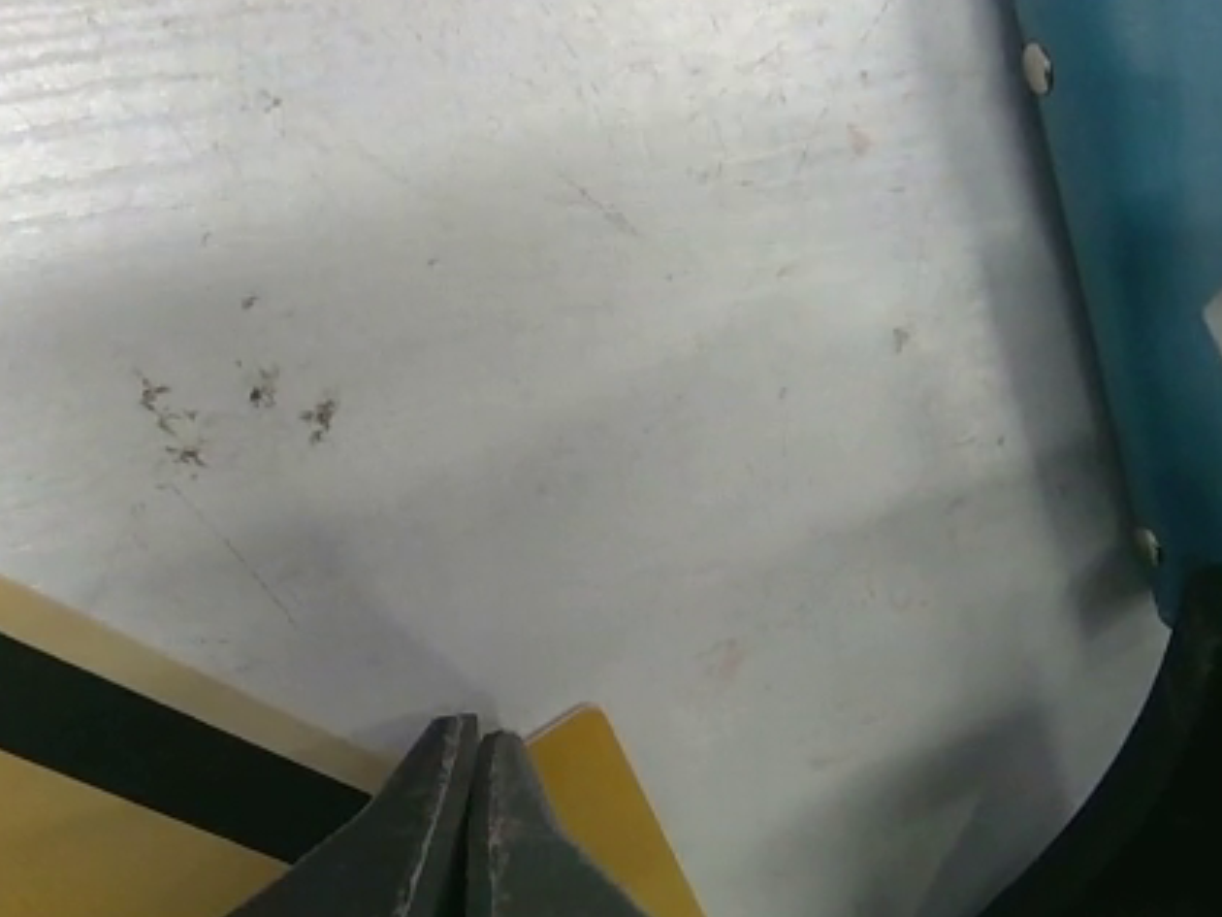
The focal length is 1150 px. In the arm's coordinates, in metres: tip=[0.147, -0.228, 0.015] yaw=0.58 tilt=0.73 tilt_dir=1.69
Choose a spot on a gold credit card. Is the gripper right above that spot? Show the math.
Gold credit card: pixel (65, 790)
Where the gripper would land: (467, 743)
Error right in the picture ≈ -0.051 m
Error up in the picture ≈ 0.001 m
Picture right, in the arm's axes = (cos(yaw), sin(yaw)) = (cos(0.58), sin(0.58)) = (0.836, 0.548)
Picture up, in the arm's axes = (-sin(yaw), cos(yaw)) = (-0.548, 0.836)
Move = error right * picture right + error up * picture up = -0.051 * (0.836, 0.548) + 0.001 * (-0.548, 0.836) = (-0.043, -0.027) m
Target = tip + move = (0.147, -0.228) + (-0.043, -0.027) = (0.104, -0.255) m
Length of the move = sqrt((-0.043)^2 + (-0.027)^2) = 0.051 m
Lined up (within 0.02 m)? 0.051 >= 0.02, so no
